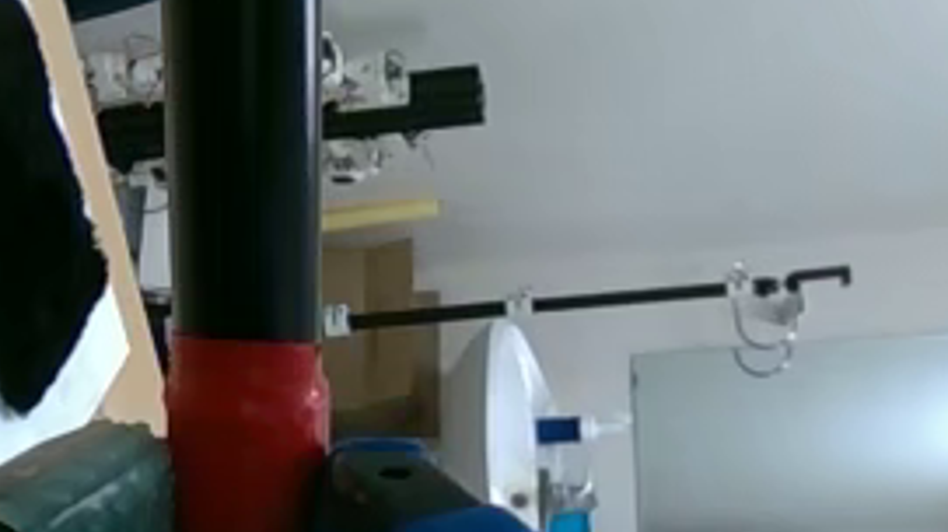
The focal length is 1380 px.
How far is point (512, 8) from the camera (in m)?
2.090
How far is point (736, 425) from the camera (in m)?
2.707
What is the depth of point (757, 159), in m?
2.466
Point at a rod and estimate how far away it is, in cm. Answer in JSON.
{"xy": [236, 1], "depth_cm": 9.9}
